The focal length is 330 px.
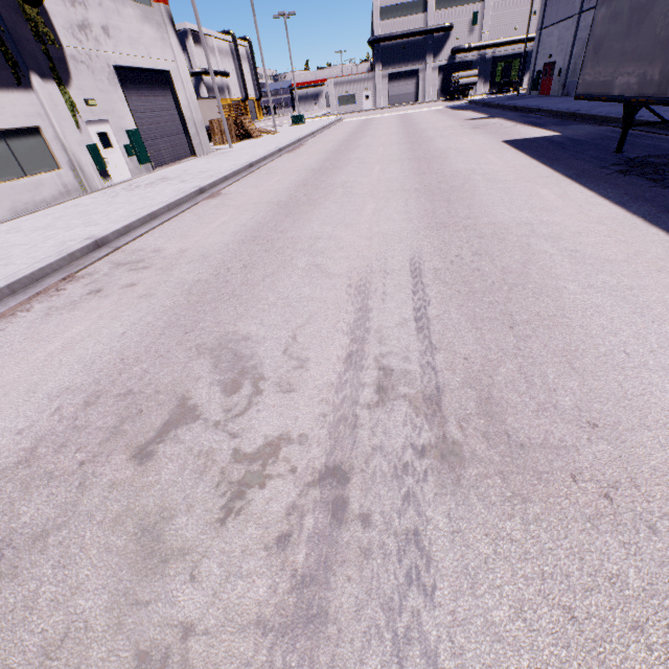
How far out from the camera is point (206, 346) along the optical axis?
3877 millimetres

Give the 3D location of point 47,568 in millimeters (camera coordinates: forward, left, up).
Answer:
(2070, 1776, -1446)

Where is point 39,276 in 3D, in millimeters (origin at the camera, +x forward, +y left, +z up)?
(6188, 5462, 1073)

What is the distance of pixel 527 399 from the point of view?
8.84 feet

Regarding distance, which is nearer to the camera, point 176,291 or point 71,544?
point 71,544

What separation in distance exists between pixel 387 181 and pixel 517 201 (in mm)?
4160

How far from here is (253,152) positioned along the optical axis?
1930cm

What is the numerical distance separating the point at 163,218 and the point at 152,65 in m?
15.7

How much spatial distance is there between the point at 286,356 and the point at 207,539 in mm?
1804

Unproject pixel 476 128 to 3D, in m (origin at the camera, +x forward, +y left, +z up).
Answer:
(18.23, -7.72, 11.25)

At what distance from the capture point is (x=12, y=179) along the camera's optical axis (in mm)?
11578

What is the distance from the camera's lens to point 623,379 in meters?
2.74

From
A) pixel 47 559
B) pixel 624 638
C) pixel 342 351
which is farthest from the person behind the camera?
pixel 342 351

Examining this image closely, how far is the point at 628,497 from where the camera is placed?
2008mm

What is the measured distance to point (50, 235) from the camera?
26.9 feet

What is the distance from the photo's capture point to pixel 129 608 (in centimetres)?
184

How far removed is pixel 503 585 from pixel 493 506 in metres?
0.42

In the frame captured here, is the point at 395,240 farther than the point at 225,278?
Yes

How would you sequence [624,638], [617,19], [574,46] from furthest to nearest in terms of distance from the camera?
[574,46]
[617,19]
[624,638]

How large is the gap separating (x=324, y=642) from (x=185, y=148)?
85.0 ft

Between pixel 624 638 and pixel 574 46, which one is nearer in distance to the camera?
pixel 624 638

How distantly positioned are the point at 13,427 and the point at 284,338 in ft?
8.80

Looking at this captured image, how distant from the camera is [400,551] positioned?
75.4 inches
